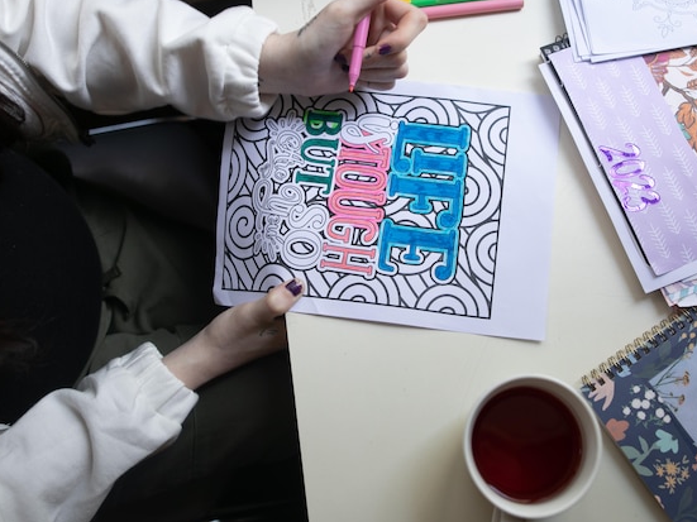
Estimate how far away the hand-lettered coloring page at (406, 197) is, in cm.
65.6
